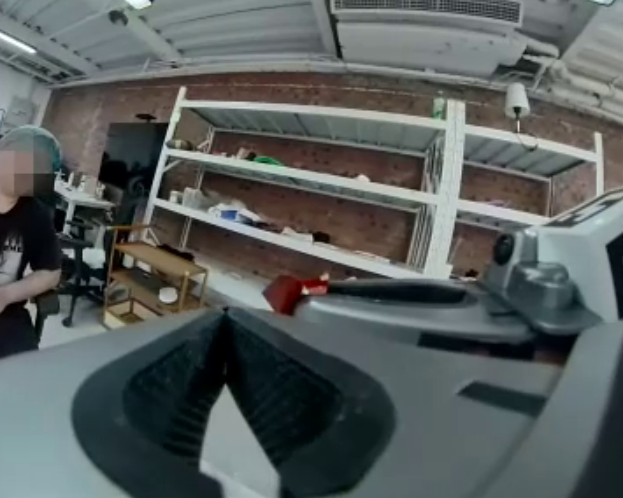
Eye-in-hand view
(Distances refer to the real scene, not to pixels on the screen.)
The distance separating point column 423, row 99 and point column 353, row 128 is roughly 0.78 m.
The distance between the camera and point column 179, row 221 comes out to 2.43 m.
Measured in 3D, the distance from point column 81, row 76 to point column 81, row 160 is 1.75 m.
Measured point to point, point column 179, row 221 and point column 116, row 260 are 0.87 m apart.
